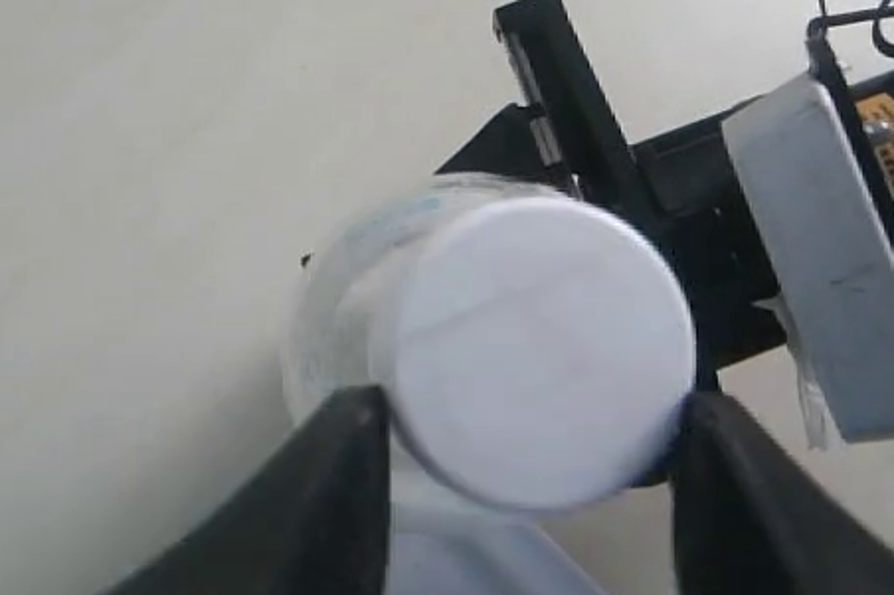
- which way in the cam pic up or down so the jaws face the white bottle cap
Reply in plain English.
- Go up to aim at the white bottle cap.
